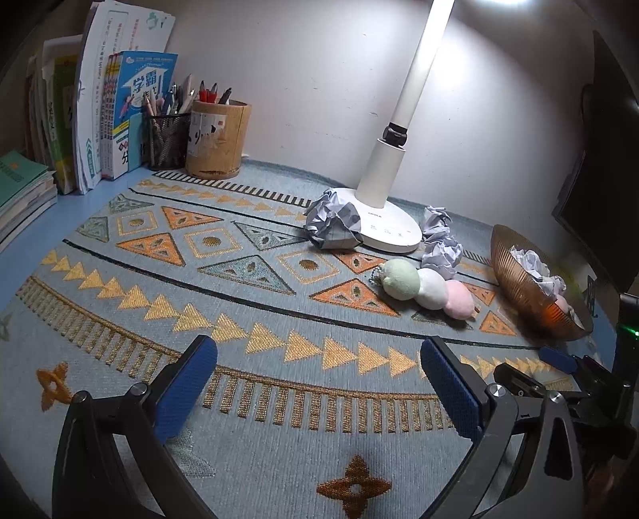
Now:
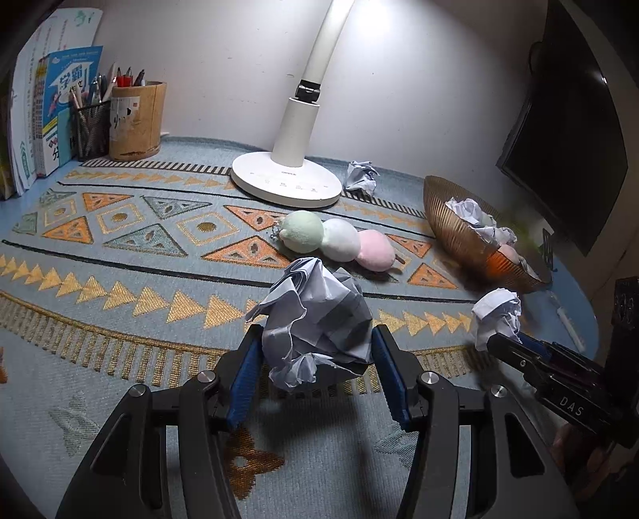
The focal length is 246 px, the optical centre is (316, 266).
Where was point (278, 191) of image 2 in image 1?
[368, 233]
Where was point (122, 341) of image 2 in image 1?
[236, 378]
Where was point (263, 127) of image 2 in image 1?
[345, 163]
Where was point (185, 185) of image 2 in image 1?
[276, 216]
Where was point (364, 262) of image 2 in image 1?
[449, 311]
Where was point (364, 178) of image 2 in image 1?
[439, 224]
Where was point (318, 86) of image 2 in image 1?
[405, 130]
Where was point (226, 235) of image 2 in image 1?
[329, 275]
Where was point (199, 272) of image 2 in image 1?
[310, 312]
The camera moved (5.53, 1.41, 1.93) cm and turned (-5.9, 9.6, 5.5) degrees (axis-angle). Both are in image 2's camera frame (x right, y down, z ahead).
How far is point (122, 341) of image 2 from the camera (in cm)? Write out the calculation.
Match in image 1: (236, 378)
Lens distortion: too large to triangulate
Depth ≈ 11.2 cm
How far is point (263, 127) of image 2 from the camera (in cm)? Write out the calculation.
Match in image 1: (345, 163)
Lens distortion: too large to triangulate
Depth ≈ 36.1 cm
